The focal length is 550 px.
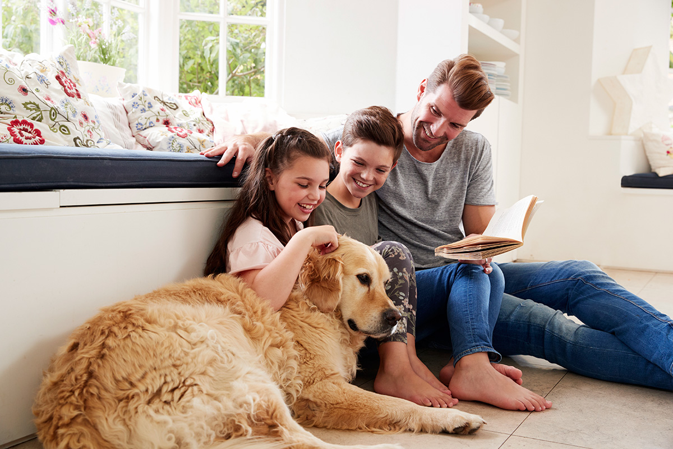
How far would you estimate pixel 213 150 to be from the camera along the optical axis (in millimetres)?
1825

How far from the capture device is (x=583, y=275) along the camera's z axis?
6.64ft

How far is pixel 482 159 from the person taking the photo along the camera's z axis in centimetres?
228

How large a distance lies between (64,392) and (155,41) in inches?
121

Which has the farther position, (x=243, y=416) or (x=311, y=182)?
(x=311, y=182)

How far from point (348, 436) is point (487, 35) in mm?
3236

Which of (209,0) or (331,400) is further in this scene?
(209,0)

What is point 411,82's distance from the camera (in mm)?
3764

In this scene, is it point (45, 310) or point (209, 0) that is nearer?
point (45, 310)

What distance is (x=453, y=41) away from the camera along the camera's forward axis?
3.47 metres

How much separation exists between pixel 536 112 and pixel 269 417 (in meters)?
4.21

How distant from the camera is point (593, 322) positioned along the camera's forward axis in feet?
6.42

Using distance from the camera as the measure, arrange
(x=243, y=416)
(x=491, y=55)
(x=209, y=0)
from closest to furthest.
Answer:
(x=243, y=416) < (x=209, y=0) < (x=491, y=55)

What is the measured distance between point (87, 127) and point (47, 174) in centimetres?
98

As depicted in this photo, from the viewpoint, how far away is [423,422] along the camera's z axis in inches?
56.4

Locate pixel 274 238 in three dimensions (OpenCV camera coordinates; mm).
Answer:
(-188, 42, 1658)

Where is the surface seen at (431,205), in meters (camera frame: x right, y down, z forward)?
(0.39, -0.08, 2.23)

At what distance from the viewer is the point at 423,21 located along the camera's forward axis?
3.66 metres

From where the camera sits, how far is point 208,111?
3.18m

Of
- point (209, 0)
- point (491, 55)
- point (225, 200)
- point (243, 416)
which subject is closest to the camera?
point (243, 416)

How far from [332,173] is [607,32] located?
358cm

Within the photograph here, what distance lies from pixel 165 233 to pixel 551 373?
1454 mm

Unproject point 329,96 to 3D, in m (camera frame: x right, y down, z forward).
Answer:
(-0.05, -0.92, 3.90)
